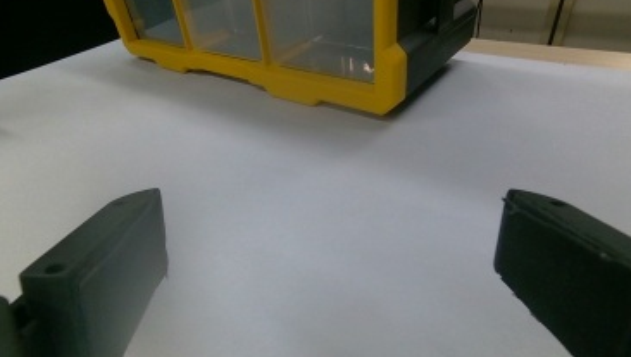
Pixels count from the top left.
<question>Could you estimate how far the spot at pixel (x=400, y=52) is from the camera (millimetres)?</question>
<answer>It's 257 mm away.</answer>
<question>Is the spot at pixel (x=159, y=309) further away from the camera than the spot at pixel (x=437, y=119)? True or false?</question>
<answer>false</answer>
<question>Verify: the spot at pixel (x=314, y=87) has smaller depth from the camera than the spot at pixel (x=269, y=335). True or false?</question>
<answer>false</answer>
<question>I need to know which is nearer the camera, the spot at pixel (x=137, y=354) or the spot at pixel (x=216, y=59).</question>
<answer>The spot at pixel (x=137, y=354) is nearer the lens.</answer>
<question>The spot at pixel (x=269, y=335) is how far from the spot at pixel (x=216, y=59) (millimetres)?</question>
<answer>Estimated: 303 mm.</answer>
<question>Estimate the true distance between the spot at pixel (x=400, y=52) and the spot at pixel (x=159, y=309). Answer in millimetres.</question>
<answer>Close to 214 mm.</answer>
